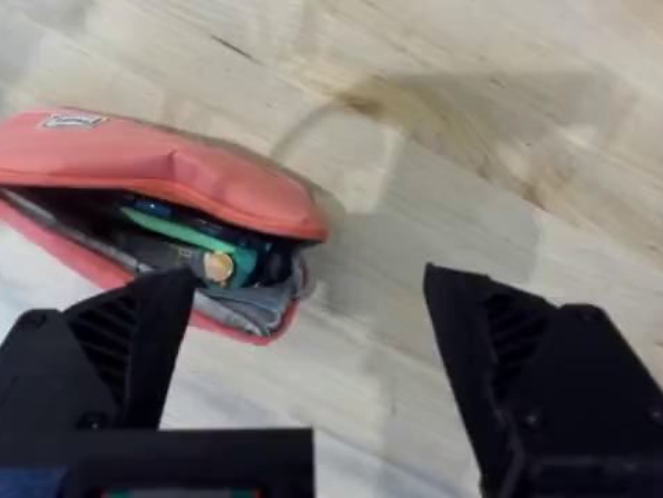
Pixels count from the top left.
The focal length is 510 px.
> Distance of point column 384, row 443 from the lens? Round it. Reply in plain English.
From where the picture was taken, point column 384, row 443 is about 40 cm away.
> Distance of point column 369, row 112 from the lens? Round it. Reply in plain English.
From where the picture was taken, point column 369, row 112 is about 34 cm away.
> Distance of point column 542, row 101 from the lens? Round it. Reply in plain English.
From where the picture was taken, point column 542, row 101 is about 33 cm away.
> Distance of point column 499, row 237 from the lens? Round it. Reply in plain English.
From where the picture was taken, point column 499, row 237 is about 35 cm away.
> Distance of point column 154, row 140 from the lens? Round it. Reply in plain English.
From where the picture was taken, point column 154, row 140 is about 28 cm away.
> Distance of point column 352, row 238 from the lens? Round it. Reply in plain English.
From where the picture was taken, point column 352, row 238 is about 36 cm away.
